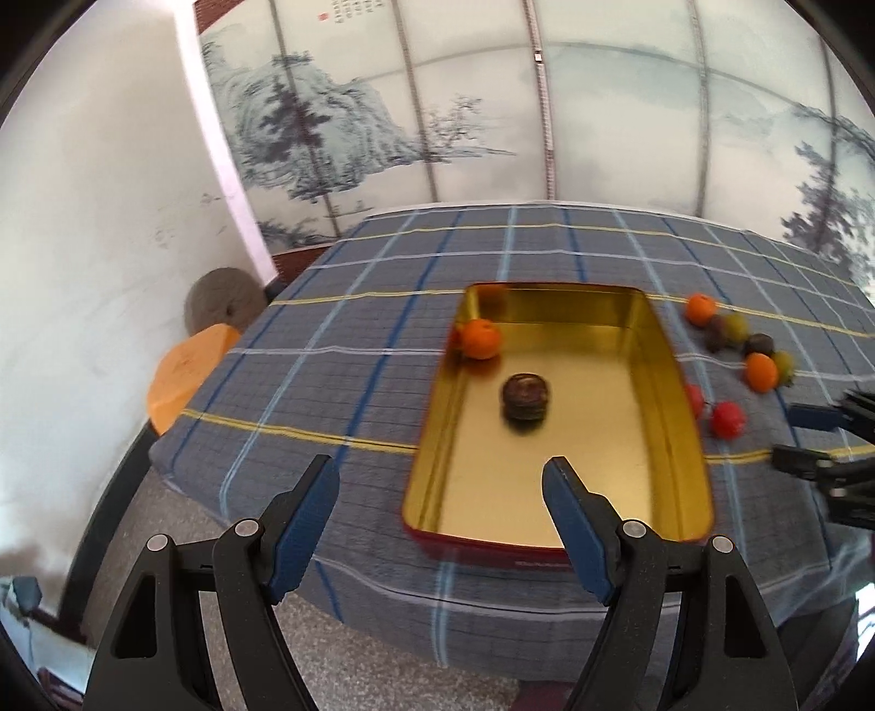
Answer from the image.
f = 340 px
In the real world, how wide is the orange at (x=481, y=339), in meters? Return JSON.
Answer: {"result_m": 0.035}
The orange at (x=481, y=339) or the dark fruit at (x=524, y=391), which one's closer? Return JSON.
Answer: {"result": "dark fruit"}
